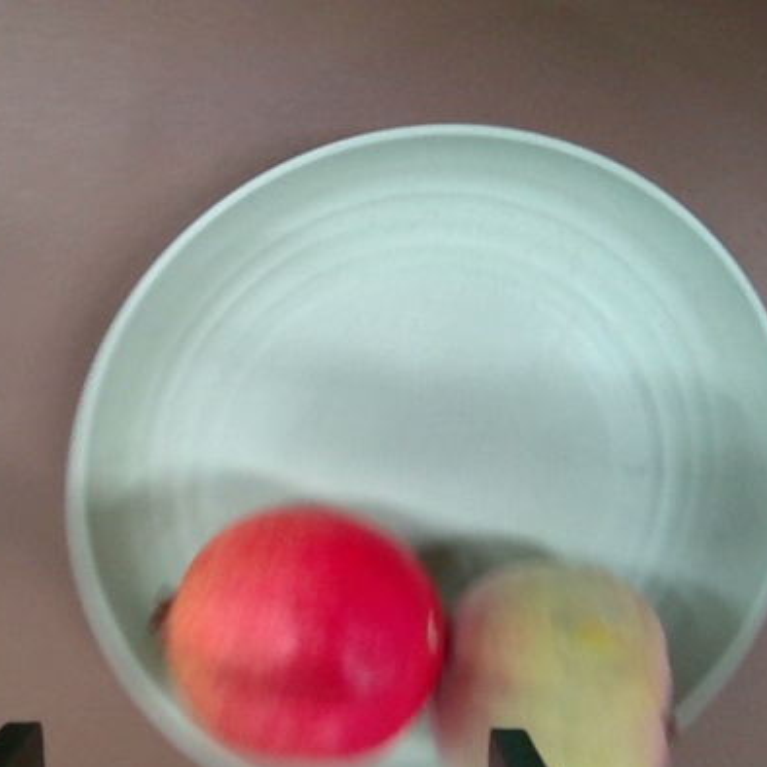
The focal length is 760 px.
Query: Give your best guess for how wide the red fruit is.
A: 0.111 m B: 0.076 m
Result: B
Query: Estimate the camera's range to the red fruit.
A: 0.197 m B: 0.373 m
Result: A
